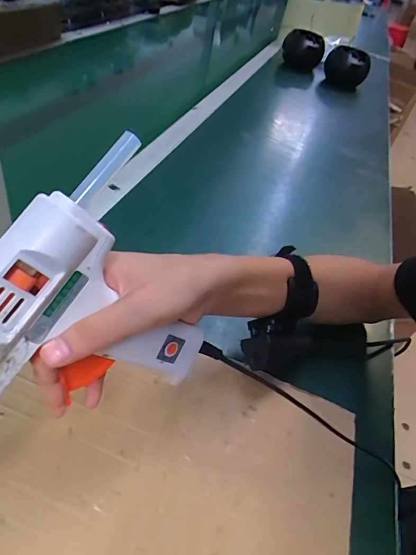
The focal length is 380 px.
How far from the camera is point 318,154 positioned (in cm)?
80.0

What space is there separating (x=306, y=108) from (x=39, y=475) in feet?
3.103

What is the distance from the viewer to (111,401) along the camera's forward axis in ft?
1.091

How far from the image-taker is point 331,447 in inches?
13.20

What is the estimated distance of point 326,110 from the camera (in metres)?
0.972

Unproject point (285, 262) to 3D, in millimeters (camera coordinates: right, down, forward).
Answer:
(68, -13, 337)

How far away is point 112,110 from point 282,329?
3.898ft

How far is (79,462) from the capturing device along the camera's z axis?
0.290m

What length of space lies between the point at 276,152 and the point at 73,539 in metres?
0.666

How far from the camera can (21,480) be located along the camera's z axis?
0.273 meters

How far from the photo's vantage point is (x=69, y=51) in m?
1.037

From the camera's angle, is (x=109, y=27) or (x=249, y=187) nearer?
(x=249, y=187)

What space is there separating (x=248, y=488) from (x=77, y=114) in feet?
3.956

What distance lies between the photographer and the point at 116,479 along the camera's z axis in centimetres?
28.8

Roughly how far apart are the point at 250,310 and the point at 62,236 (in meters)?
0.178

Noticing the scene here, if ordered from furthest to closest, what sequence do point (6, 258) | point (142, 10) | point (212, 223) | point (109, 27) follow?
1. point (142, 10)
2. point (109, 27)
3. point (212, 223)
4. point (6, 258)

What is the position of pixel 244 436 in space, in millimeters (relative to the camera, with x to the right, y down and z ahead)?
(31, 136, 329)

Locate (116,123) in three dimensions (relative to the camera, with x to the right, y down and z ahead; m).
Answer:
(-0.318, -0.537, 1.335)

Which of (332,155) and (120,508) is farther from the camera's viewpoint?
(332,155)

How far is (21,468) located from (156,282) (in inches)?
6.89

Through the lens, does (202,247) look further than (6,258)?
Yes

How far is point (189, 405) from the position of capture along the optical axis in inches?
13.39

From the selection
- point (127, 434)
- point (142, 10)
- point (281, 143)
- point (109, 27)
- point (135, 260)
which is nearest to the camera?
point (135, 260)
